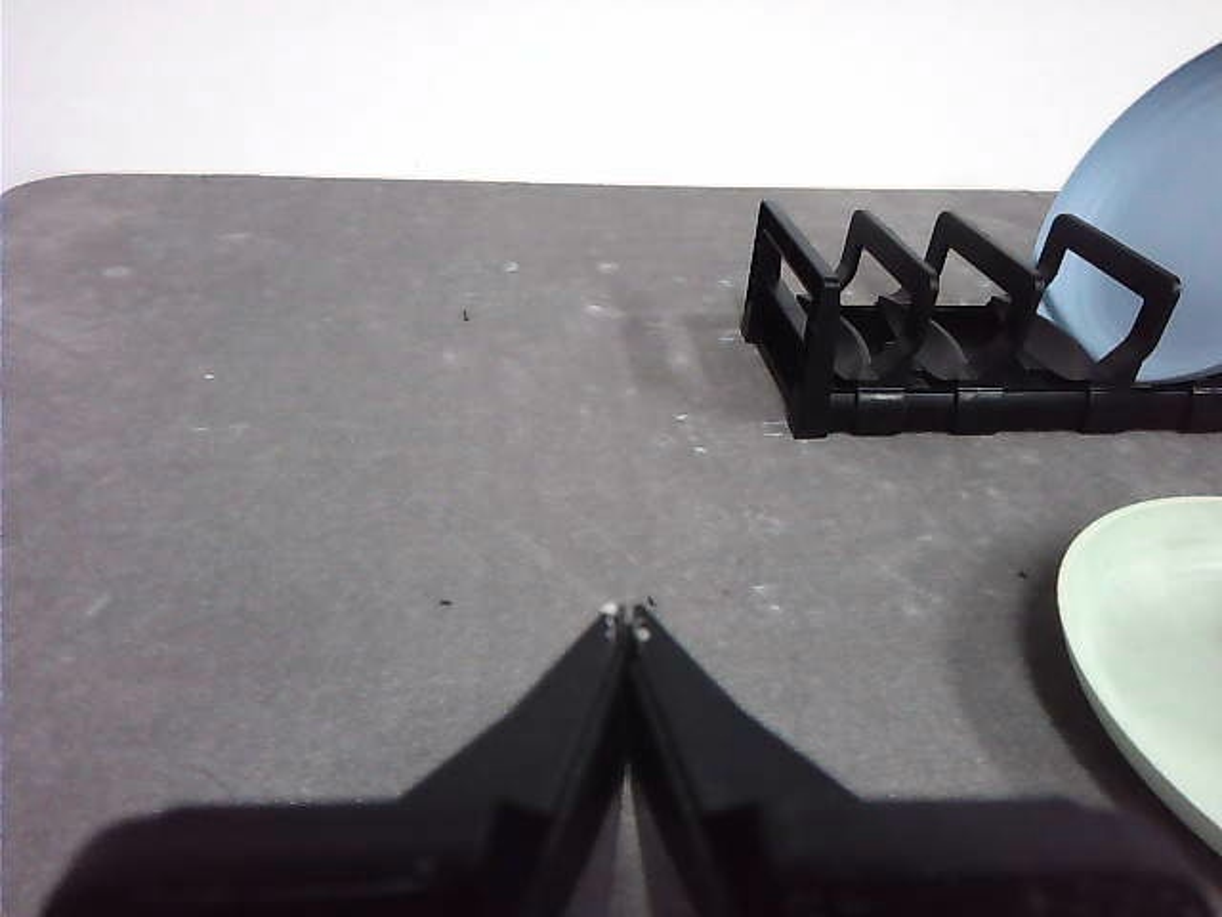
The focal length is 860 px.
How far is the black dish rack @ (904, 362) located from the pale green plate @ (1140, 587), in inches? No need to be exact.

6 inches.

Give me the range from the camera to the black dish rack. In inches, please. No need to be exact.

16 inches.

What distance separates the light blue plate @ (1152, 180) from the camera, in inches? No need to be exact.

19 inches.

